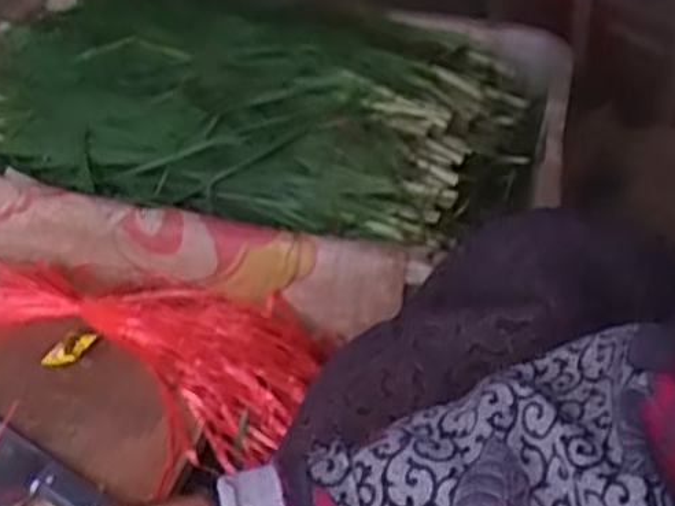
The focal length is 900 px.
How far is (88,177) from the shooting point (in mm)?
857

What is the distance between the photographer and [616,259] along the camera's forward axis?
1.793 ft

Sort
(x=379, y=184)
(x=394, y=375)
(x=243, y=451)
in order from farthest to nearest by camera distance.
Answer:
(x=379, y=184)
(x=243, y=451)
(x=394, y=375)

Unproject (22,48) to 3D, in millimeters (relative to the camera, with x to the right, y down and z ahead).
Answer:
(-325, -211, 923)

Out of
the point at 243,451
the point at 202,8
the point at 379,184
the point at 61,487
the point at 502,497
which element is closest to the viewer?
the point at 502,497

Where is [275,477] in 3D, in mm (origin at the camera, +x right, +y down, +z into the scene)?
(-23, 84, 335)

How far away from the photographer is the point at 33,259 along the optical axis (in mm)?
862

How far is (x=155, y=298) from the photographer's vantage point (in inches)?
30.86

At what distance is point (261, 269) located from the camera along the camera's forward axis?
79.0cm

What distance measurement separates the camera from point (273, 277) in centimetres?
79.1

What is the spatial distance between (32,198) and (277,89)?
251 millimetres

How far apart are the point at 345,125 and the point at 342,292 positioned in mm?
175

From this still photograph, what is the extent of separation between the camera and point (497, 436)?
0.341m

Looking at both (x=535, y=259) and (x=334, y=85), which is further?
(x=334, y=85)

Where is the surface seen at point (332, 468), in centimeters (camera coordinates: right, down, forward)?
(-0.2, 8.0, 33.6)

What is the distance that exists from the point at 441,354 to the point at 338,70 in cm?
46.1

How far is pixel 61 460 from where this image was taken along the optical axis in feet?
2.238

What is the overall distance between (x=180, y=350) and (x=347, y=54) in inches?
15.93

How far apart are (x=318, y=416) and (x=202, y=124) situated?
0.418 m

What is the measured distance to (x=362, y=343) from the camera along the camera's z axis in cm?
52.3

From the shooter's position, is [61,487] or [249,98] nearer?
[61,487]

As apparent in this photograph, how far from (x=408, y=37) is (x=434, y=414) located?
88.9 centimetres

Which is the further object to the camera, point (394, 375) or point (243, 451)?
point (243, 451)
